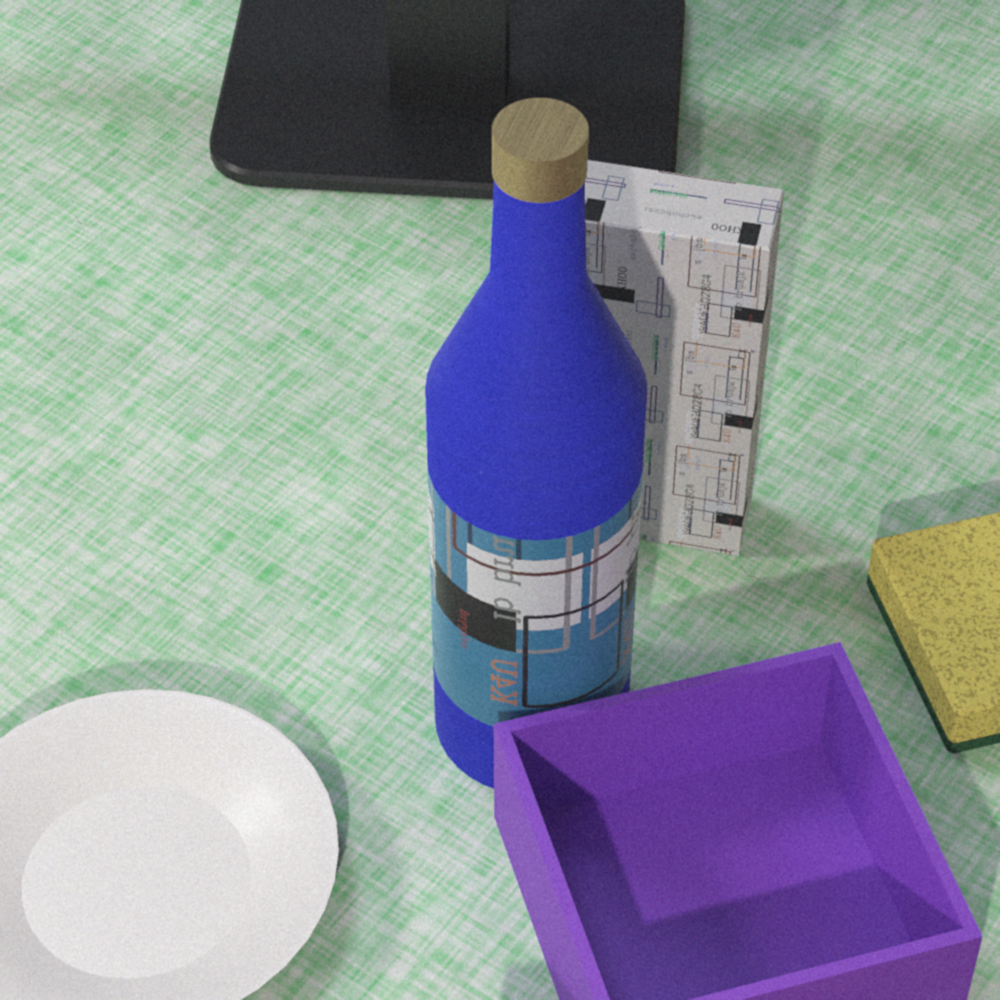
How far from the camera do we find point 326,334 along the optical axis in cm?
120.8

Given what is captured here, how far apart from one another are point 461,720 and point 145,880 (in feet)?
0.432

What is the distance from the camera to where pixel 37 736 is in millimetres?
1038

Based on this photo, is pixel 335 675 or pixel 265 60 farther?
pixel 265 60

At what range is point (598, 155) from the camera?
1.272 metres

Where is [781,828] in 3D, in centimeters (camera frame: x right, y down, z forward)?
(10.6, 12.4, 102.9)

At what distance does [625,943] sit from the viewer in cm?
99.5

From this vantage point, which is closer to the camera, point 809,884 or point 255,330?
point 809,884

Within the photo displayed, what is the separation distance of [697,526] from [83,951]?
30.4 centimetres

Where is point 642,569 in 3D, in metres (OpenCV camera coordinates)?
(0.059, 0.029, 1.118)

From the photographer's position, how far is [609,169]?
1021 mm

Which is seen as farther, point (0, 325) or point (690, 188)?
point (0, 325)

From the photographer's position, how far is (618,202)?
1009mm

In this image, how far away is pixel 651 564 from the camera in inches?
44.07

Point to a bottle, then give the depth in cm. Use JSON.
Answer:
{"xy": [532, 459], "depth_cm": 90.2}

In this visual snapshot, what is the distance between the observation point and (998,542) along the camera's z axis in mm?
1091

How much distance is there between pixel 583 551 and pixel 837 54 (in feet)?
1.579

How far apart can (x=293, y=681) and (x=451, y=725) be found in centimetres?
7.8
